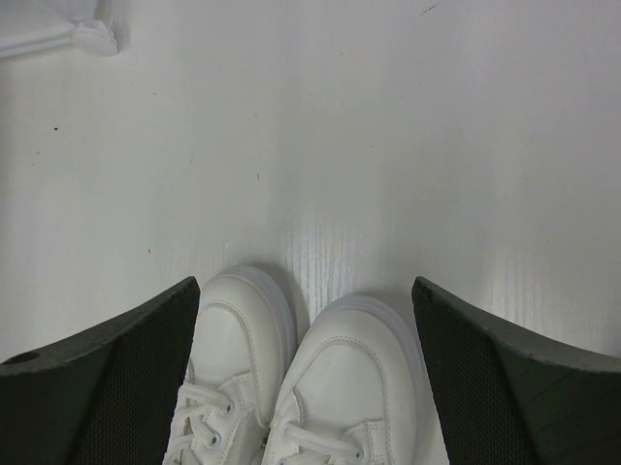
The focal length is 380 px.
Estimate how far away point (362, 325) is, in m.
0.22
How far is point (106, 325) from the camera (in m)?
0.10
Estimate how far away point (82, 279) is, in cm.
35.2
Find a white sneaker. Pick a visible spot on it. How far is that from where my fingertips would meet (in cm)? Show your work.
Where the fingertips would meet: at (303, 286), depth ≈ 14.9 cm
White sneaker: at (345, 397), depth ≈ 21.0 cm
Forward = object depth − fingertip depth = 21.0 − 14.9 = 6.1 cm
Right of the fingertips ≈ 2.3 cm
Down from the fingertips ≈ 7.1 cm
Straight-line distance = √(forward² + right² + down²) = √(6.1² + 2.3² + 7.1²) = 9.6 cm
